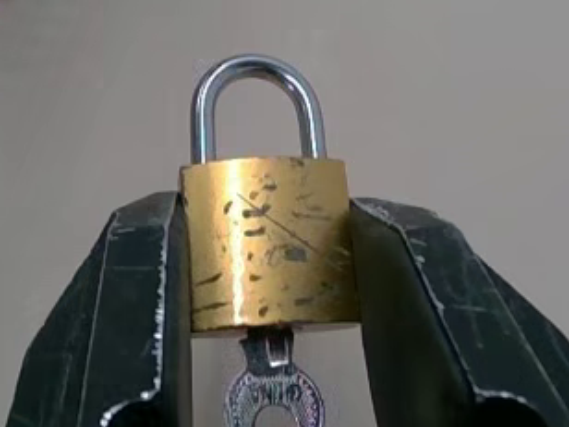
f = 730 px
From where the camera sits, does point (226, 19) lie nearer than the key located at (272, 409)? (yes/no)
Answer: no
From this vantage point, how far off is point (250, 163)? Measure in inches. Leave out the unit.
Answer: 3.9
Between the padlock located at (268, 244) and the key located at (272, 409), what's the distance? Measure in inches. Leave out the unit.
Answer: 0.9
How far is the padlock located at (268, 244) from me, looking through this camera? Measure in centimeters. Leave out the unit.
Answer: 9.6
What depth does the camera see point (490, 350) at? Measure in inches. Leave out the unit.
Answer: 2.7
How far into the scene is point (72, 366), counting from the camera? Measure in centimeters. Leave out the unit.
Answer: 6.5
